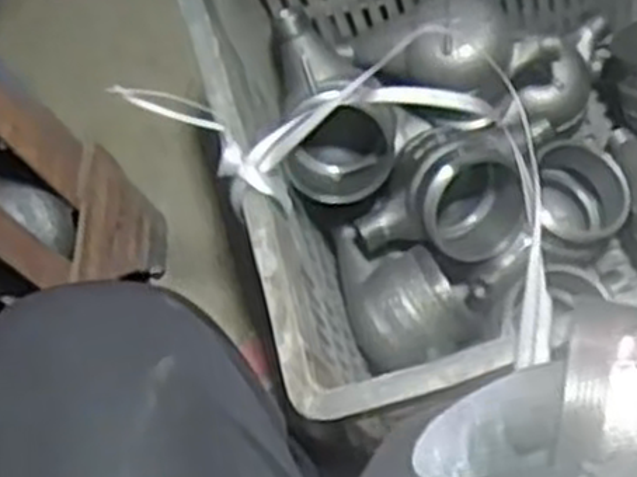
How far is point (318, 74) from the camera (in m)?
0.723
